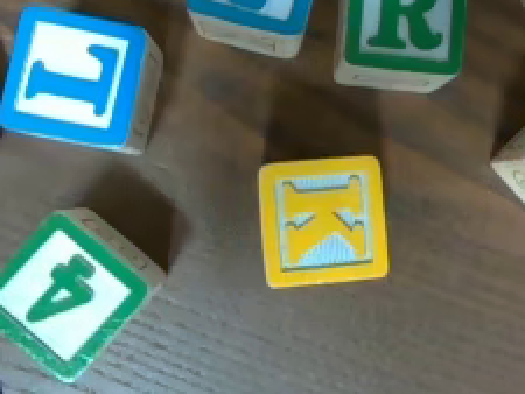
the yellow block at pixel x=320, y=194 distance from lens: 7.3 in
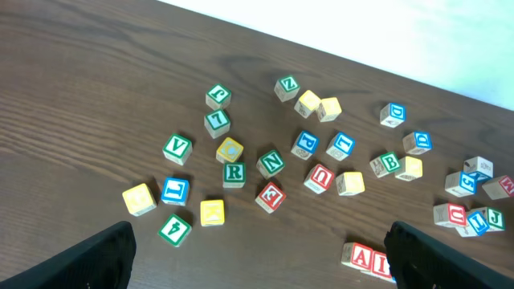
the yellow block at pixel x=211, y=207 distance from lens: 13.6 in
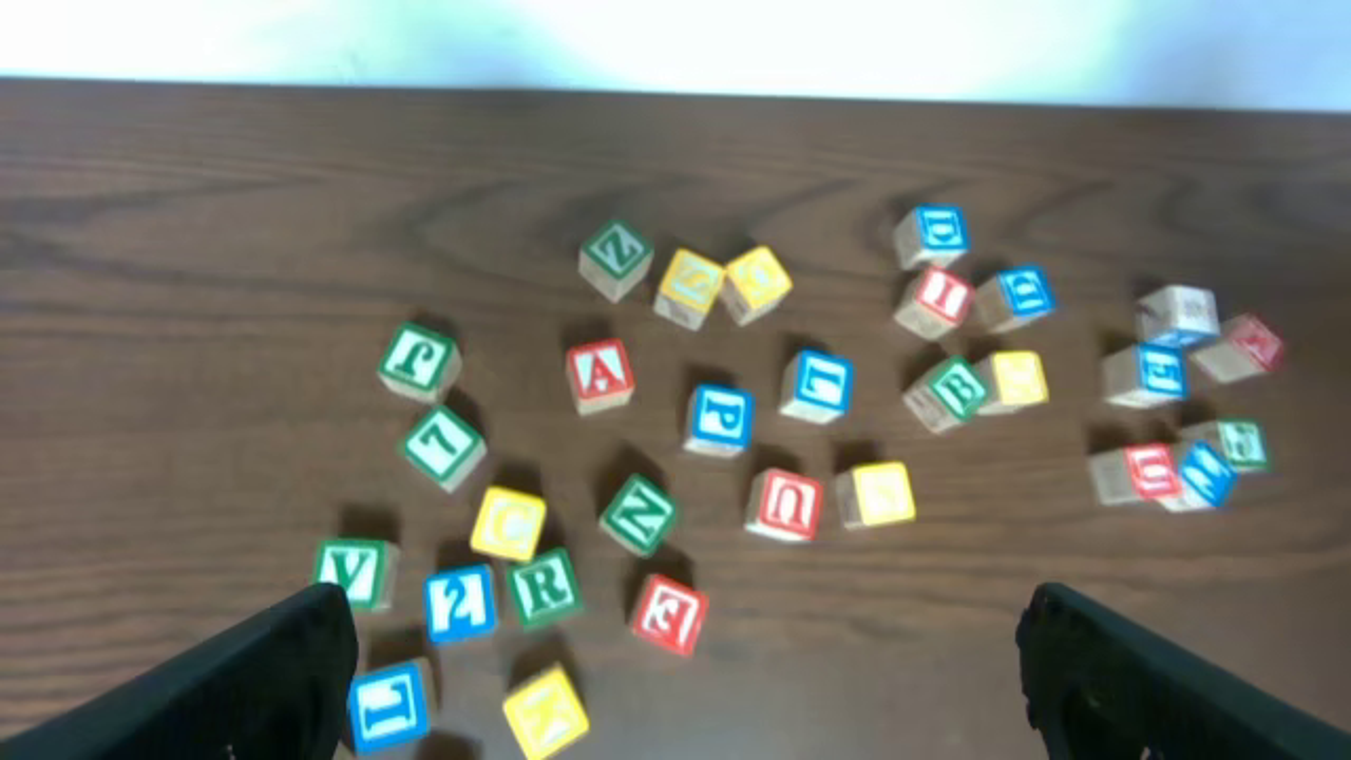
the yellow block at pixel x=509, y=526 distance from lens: 13.0 in
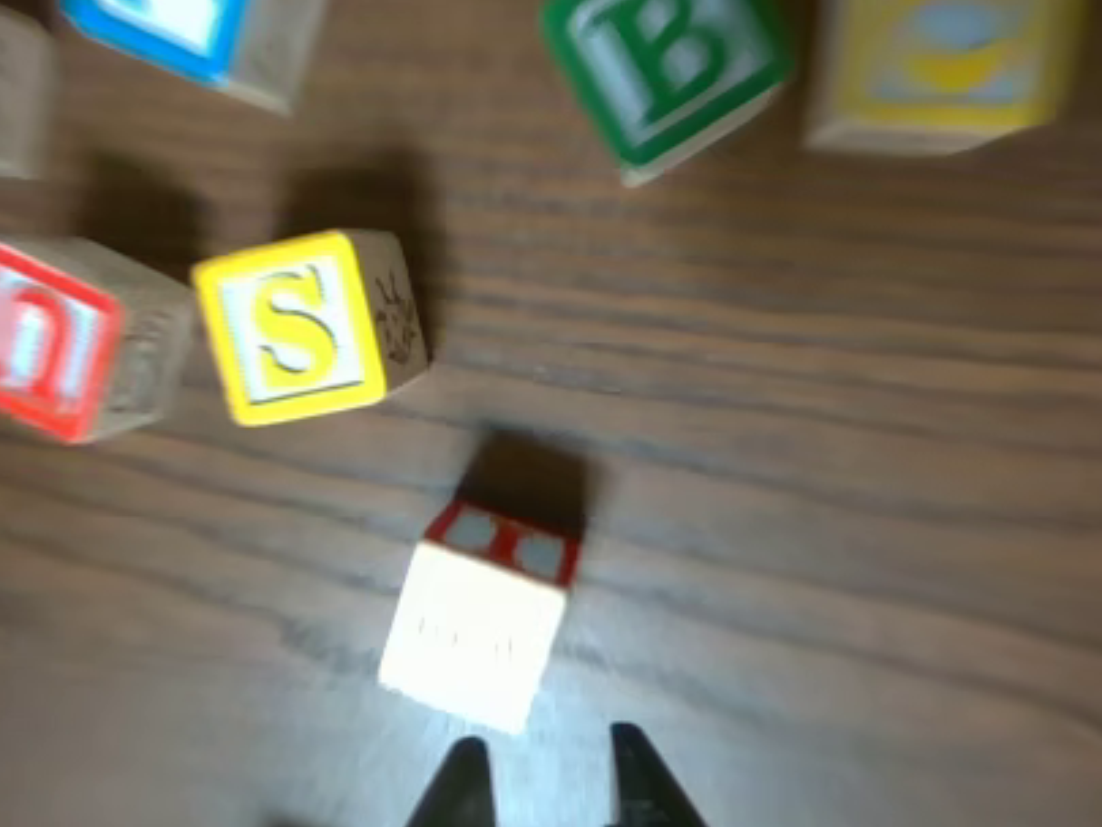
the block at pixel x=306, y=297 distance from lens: 6.1 in
